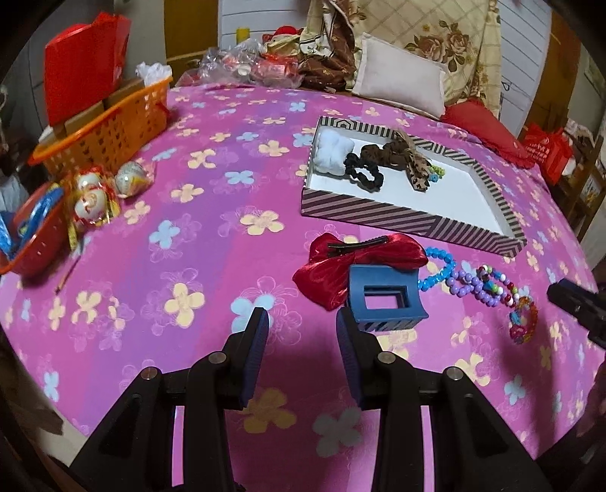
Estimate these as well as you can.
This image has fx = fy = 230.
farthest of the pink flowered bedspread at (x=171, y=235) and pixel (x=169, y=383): The pink flowered bedspread at (x=171, y=235)
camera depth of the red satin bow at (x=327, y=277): 0.184 m
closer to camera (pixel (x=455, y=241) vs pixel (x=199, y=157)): Pixel (x=455, y=241)
